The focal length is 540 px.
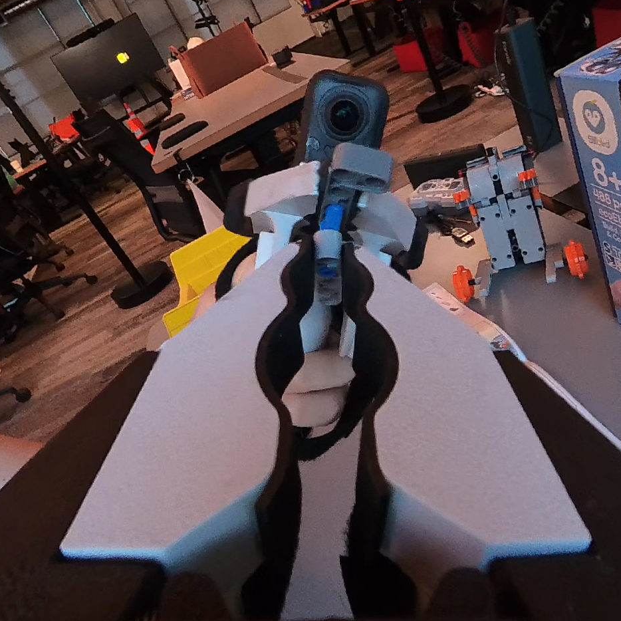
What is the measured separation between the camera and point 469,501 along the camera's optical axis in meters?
0.069

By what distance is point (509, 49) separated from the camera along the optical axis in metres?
0.699

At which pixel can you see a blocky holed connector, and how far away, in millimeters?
(360, 170), 129 millimeters

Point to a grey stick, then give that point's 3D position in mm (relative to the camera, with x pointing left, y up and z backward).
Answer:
(328, 268), at (-6, 12, -144)

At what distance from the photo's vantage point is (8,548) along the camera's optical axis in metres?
0.067

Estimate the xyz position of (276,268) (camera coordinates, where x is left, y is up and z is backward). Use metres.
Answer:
(0.007, 0.010, -0.119)

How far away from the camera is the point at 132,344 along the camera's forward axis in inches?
108.99

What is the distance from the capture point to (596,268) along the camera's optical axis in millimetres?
520

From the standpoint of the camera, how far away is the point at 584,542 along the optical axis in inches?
2.52

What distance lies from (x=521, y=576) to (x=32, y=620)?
5.4 centimetres

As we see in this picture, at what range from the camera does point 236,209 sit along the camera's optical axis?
0.221 metres

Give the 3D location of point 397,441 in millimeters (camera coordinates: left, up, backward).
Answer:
(-13, -19, -78)

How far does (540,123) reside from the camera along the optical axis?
747 millimetres
